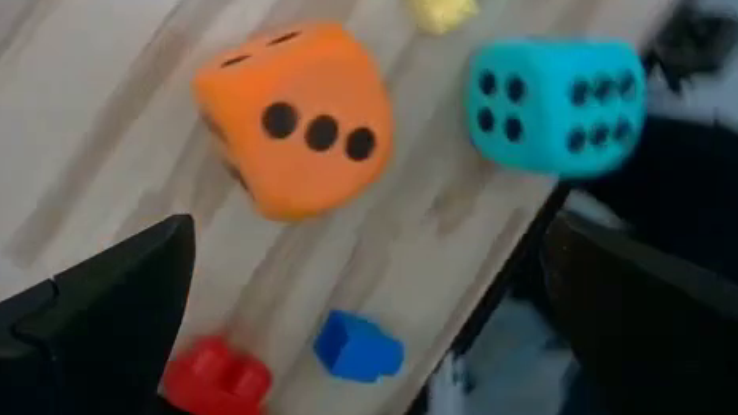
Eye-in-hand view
How wide is the blue block seen at (x=360, y=353) from the gripper's point of view (cm)?
=> about 4.0 centimeters
Longest side of the blue block seen at (x=360, y=353) — how long (cm)?
=> about 6.1 centimeters
Please report the distance between the lens and the blue block seen at (x=360, y=353). (in cm)
=> about 34.4 centimeters
